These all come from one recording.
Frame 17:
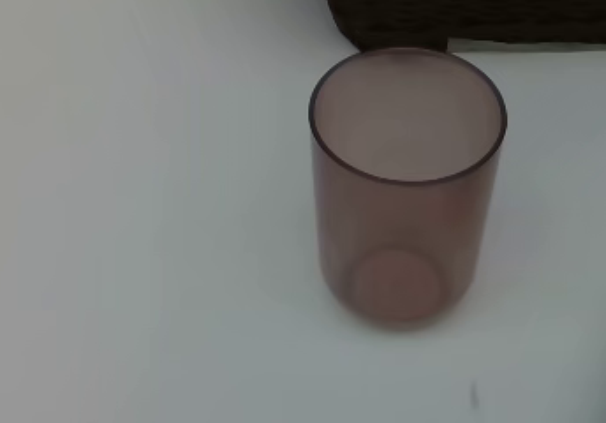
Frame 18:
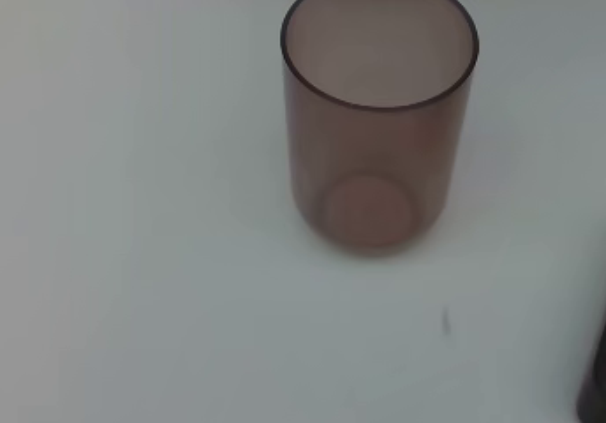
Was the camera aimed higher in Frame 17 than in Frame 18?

yes

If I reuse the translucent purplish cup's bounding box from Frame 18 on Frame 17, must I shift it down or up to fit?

down

